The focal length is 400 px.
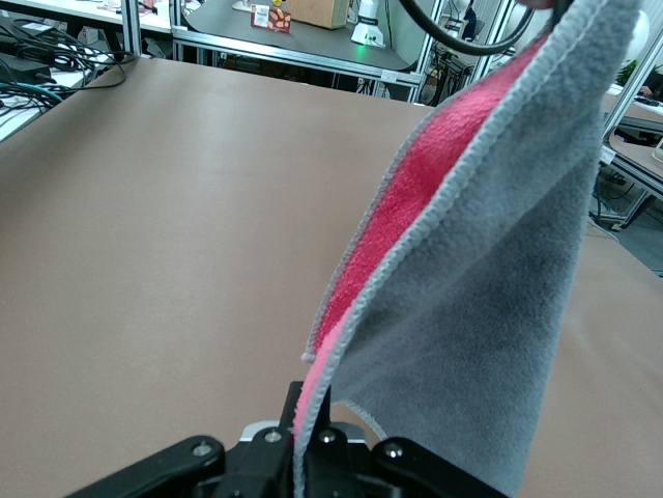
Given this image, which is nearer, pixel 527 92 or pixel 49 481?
pixel 527 92

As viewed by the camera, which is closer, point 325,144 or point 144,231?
point 144,231

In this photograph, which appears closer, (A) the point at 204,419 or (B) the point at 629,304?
(A) the point at 204,419

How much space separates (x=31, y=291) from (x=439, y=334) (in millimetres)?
466

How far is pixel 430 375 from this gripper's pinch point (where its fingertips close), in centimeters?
6.1

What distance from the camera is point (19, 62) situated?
3.216 feet

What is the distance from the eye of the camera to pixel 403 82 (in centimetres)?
218.2

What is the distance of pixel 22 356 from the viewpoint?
0.377 meters

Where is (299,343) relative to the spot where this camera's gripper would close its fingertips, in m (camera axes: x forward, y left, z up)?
(0.293, 0.029, -0.041)

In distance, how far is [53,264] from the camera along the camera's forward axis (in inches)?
19.05

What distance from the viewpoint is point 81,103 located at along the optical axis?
0.911 metres

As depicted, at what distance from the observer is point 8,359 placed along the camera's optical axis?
14.68 inches

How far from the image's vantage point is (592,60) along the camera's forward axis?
0.323ft

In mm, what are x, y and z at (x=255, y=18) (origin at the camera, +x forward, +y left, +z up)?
(2292, 457, 1352)

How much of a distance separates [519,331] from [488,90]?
0.334 feet

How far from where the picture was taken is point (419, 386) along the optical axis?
0.191 metres

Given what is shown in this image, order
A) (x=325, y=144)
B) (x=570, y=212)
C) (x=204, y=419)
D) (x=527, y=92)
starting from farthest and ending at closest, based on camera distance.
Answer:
(x=325, y=144)
(x=204, y=419)
(x=570, y=212)
(x=527, y=92)

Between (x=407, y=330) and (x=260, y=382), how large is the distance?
0.911 ft

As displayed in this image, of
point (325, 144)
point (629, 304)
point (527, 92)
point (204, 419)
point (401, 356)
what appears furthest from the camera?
point (325, 144)

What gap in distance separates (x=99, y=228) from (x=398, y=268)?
1.831ft

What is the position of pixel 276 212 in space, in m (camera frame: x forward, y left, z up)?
(0.684, 0.100, 0.070)

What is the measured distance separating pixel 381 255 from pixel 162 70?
1.376m

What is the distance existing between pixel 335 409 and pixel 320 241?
331mm

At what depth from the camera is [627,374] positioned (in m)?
0.523

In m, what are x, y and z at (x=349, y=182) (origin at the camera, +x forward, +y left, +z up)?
(0.841, -0.031, 0.149)

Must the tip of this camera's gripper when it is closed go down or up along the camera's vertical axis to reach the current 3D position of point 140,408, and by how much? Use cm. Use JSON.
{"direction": "down", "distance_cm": 7.7}

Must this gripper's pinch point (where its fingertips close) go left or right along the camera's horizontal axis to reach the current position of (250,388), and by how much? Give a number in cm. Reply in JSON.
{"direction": "left", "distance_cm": 7.4}
